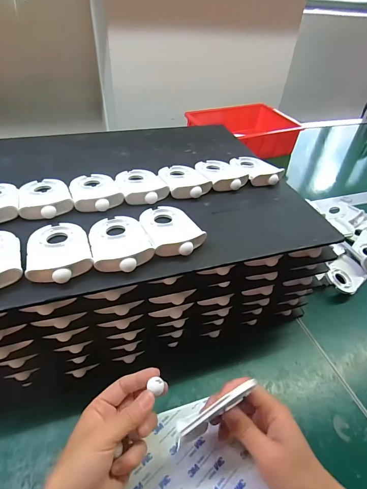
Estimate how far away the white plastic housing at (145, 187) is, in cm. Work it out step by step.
Edges: (118, 187), (168, 187)
True size ≈ 6.6 cm
Size in pixels = 168 − 118 = 50 px
Focal length ≈ 300 px
Distance = focal length × true size ÷ size in pixels = 300 × 6.6 ÷ 50 = 39.6 cm
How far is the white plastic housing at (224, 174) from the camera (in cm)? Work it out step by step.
Edges: (195, 164), (243, 186)
True size ≈ 7.7 cm
Size in pixels = √((243 − 195)² + (186 − 164)²) = 53 px
Distance = focal length × true size ÷ size in pixels = 300 × 7.7 ÷ 53 = 43.6 cm
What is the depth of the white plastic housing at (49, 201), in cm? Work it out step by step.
Edges: (18, 203), (73, 203)
True size ≈ 6.7 cm
Size in pixels = 73 − 18 = 55 px
Distance = focal length × true size ÷ size in pixels = 300 × 6.7 ÷ 55 = 36.5 cm
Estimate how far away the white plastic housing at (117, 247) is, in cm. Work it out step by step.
Edges: (90, 248), (154, 248)
True size ≈ 6.6 cm
Size in pixels = 154 − 90 = 64 px
Distance = focal length × true size ÷ size in pixels = 300 × 6.6 ÷ 64 = 30.9 cm
